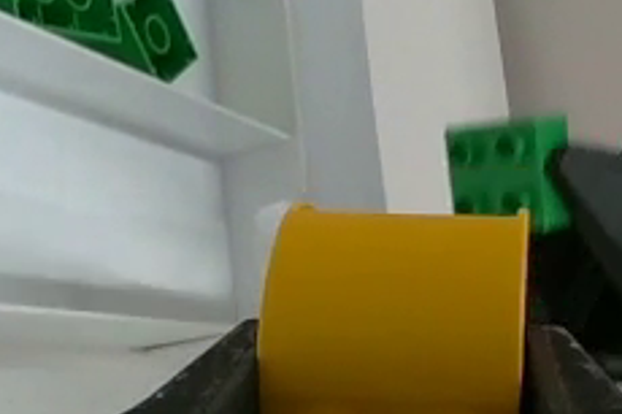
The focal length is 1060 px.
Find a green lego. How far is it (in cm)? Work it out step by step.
Position in the image: (498, 161)
Edge pixels: (450, 177), (548, 174)
Size in the image = √((548 − 450)² + (177 − 174)²) = 98 px
True size ≈ 3.0 cm
Distance = focal length × true size ÷ size in the image = 1060 × 3.0 ÷ 98 = 32.4 cm
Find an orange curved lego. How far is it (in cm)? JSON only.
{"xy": [390, 342], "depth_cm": 12.5}
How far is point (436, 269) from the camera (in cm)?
13.0
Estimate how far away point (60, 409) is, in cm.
31.6
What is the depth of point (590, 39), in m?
0.925
